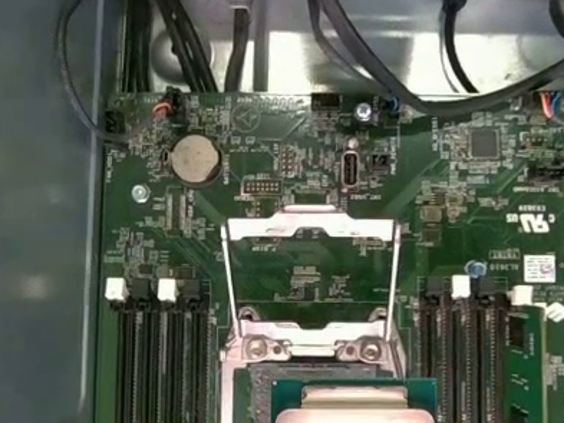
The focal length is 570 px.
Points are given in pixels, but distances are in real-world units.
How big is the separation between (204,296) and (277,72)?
0.106 metres

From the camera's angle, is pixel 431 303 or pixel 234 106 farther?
pixel 234 106

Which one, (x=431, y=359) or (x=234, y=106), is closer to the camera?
(x=431, y=359)

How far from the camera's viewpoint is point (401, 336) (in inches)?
9.14

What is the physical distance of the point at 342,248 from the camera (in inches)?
9.36

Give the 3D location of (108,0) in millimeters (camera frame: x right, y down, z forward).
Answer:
(-75, -92, 254)

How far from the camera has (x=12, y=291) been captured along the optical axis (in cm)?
18.3

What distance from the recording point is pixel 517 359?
21.2cm

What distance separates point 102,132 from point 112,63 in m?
0.047

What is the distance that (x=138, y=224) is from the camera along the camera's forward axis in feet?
0.806

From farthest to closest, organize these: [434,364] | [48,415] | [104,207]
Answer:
[104,207] > [434,364] > [48,415]

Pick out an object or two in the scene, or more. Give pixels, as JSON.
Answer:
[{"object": "cpu cover", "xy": [312, 218]}]

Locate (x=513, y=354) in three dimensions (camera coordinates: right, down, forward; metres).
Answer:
(0.090, 0.056, 0.216)

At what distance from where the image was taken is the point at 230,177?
0.803ft

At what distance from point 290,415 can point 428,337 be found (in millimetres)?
99

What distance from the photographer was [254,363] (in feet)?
0.759

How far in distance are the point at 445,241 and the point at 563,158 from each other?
6.2cm

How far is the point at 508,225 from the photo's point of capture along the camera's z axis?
23.4 cm
